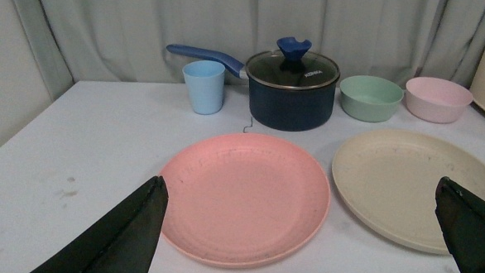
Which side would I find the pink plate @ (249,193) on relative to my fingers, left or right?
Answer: left
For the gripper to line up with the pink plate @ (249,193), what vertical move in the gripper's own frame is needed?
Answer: 0.253 m down
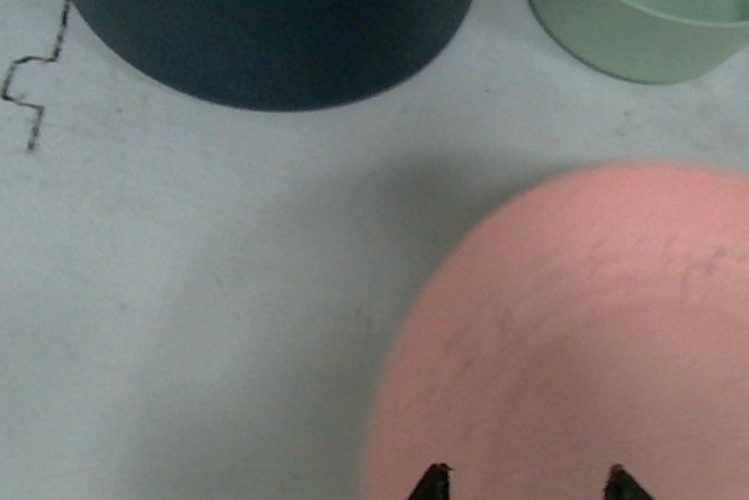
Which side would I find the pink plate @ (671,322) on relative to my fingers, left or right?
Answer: right
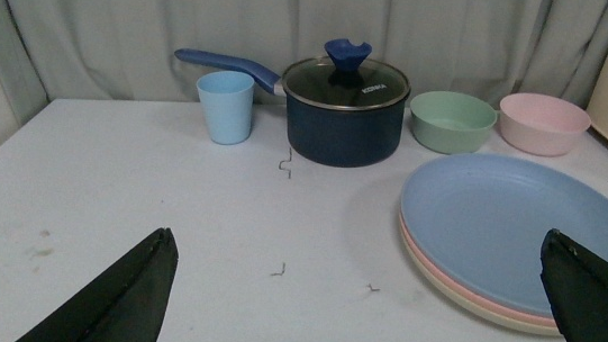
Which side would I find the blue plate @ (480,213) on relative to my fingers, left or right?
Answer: right
